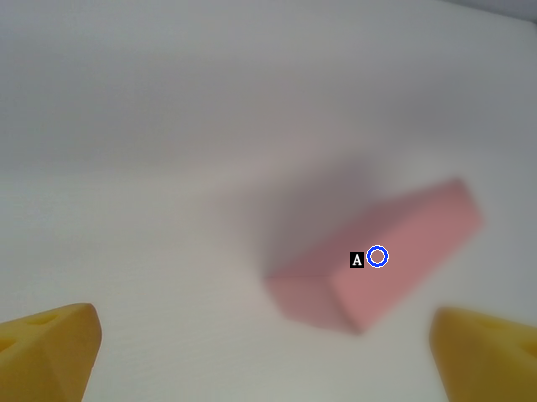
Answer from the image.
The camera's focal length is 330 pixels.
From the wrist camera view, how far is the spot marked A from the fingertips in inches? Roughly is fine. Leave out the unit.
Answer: 6
